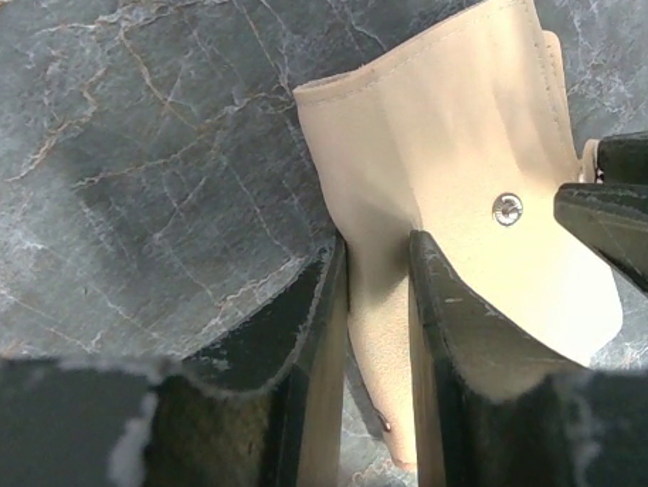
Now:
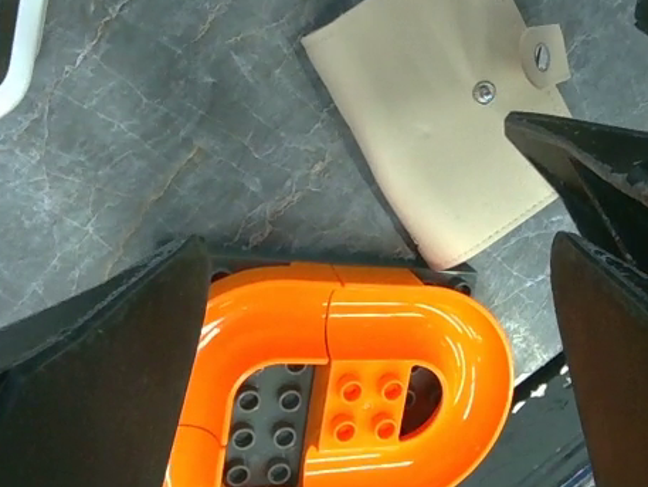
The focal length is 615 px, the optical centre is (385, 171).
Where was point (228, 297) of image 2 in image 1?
out of view
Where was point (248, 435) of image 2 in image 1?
out of view
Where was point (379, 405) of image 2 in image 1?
out of view
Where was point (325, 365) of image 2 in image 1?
out of view
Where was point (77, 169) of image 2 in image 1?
out of view
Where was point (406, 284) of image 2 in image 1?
out of view
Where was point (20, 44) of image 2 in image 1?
out of view
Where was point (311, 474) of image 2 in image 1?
out of view
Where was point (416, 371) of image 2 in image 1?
out of view
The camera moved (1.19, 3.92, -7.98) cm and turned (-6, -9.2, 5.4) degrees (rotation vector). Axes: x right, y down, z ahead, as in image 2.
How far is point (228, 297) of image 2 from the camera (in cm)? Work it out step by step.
Match in image 1: out of view, so can't triangulate
Estimated depth ≈ 20.5 cm
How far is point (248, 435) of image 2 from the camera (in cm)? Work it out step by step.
Match in image 1: out of view, so can't triangulate
Estimated depth ≈ 23.5 cm
